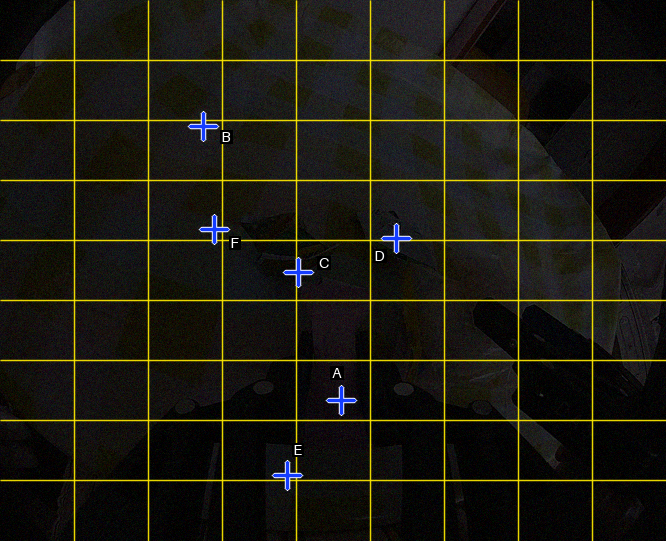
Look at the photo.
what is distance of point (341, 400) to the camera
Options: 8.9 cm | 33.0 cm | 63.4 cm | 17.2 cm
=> 8.9 cm
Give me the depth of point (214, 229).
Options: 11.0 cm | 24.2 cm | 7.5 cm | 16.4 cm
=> 16.4 cm
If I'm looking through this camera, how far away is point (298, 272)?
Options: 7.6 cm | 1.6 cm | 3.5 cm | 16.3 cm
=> 16.3 cm
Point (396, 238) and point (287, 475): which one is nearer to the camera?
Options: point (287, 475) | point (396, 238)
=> point (287, 475)
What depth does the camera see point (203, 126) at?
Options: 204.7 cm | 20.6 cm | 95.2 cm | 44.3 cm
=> 20.6 cm
